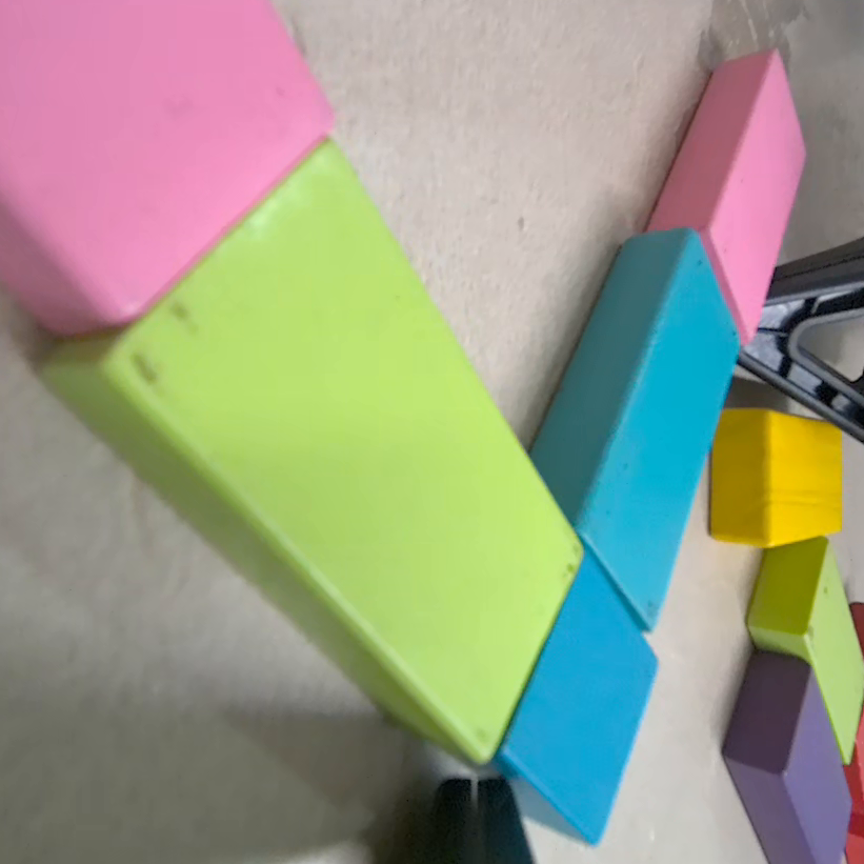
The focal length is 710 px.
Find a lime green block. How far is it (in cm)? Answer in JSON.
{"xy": [293, 401], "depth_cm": 5.9}
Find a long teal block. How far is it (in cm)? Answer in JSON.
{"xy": [629, 427], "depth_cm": 9.5}
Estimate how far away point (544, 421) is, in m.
0.102
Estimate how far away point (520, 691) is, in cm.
7.7
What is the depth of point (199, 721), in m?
0.064
